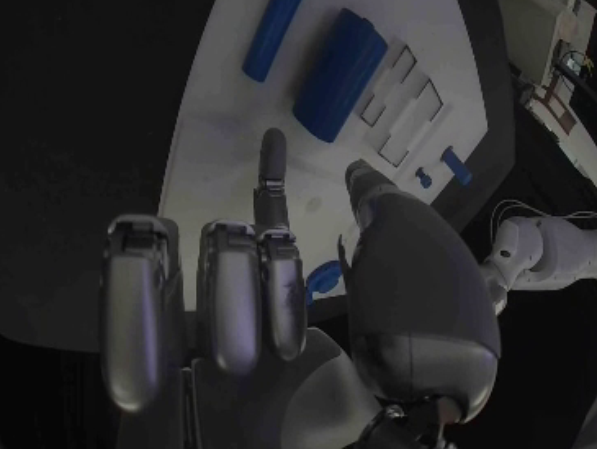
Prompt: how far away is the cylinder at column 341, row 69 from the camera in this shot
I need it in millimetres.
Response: about 109 millimetres

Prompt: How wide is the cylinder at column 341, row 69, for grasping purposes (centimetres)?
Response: about 3.0 centimetres

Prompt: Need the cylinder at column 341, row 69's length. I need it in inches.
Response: about 2.3 inches

